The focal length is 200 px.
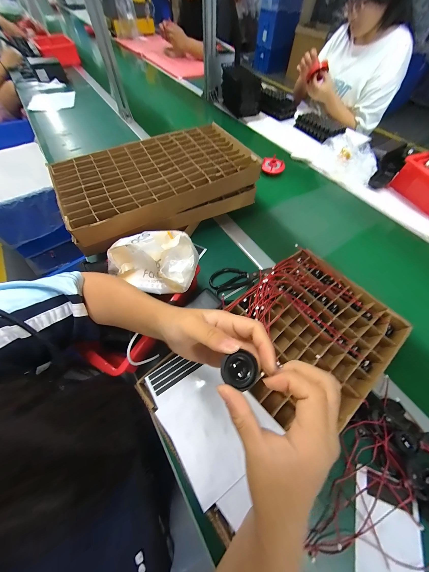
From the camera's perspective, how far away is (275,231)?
2.053 feet

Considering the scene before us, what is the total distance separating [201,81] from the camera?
1.256m

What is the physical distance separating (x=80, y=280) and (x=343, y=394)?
0.452m

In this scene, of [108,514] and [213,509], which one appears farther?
[213,509]

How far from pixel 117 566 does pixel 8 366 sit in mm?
197

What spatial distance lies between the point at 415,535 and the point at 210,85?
1.559 metres

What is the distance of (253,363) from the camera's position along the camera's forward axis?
162mm

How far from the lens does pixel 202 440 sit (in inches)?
11.18

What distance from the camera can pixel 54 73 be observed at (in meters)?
1.010

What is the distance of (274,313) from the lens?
381mm

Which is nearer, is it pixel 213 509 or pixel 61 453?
pixel 61 453

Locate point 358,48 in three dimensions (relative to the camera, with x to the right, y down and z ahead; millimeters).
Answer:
(697, -1150, 958)

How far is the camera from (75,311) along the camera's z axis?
260mm

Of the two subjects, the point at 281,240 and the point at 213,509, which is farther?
the point at 281,240

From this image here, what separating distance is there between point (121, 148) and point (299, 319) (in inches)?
22.38

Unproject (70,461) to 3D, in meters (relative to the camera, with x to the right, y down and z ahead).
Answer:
(-0.131, 0.159, 0.179)

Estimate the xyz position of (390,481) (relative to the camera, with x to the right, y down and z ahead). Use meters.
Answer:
(0.254, 0.283, 0.285)

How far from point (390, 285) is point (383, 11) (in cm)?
113.6

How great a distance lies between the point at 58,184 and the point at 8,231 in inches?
33.03

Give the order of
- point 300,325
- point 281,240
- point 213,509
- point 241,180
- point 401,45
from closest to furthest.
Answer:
1. point 213,509
2. point 300,325
3. point 241,180
4. point 281,240
5. point 401,45

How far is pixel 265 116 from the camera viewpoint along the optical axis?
3.181 ft

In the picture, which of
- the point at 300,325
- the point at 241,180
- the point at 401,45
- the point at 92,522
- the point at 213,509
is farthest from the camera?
the point at 401,45

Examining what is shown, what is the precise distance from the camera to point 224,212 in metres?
0.518
